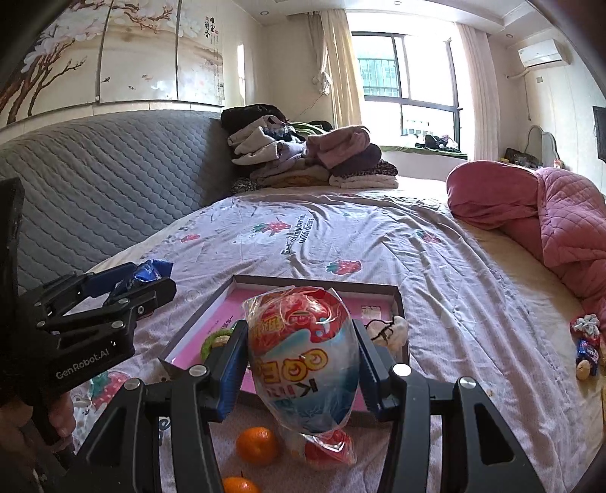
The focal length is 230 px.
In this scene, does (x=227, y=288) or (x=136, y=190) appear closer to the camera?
(x=227, y=288)

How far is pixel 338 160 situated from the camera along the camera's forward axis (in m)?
1.125

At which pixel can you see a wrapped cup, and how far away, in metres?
(330, 449), 0.135 metres

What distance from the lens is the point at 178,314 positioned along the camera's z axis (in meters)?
0.368

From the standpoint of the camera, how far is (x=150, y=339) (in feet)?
1.029

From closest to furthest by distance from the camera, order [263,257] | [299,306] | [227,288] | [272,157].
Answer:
[299,306] < [227,288] < [263,257] < [272,157]

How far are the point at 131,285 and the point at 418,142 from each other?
3302mm

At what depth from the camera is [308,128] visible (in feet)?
5.545

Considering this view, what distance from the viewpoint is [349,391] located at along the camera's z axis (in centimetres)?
8.4

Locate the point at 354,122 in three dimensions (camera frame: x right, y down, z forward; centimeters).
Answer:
(59.0, -156.2, 215.6)

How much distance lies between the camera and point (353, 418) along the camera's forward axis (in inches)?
7.25

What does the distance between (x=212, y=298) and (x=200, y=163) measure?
40.39 inches

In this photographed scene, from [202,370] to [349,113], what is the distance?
2.707 meters

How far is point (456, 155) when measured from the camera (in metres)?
2.147

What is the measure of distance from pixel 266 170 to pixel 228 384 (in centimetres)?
137.6

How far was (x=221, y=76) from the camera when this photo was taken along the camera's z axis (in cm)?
140.3

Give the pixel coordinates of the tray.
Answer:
[402, 303]

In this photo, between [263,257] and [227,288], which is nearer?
[227,288]

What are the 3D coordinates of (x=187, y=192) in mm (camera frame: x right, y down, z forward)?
(-563, -360, 1017)
